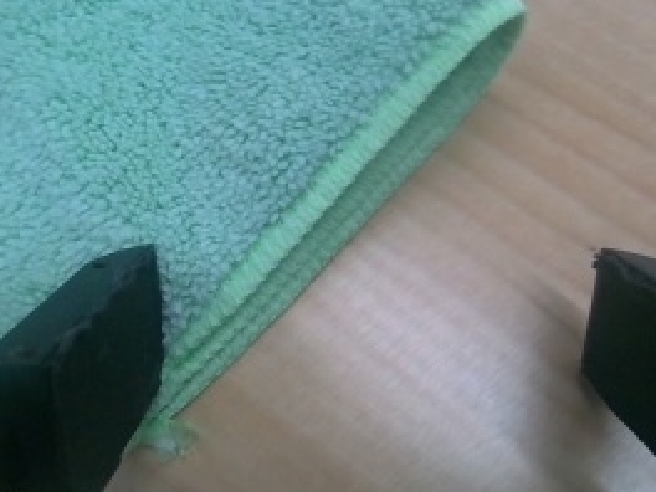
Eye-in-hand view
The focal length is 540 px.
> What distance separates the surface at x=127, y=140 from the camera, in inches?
Roughly 4.0 inches from the viewpoint.
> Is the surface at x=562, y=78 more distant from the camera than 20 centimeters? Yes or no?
No
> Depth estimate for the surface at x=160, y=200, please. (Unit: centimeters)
9.6 centimeters, roughly.
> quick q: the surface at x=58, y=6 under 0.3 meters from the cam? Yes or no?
Yes
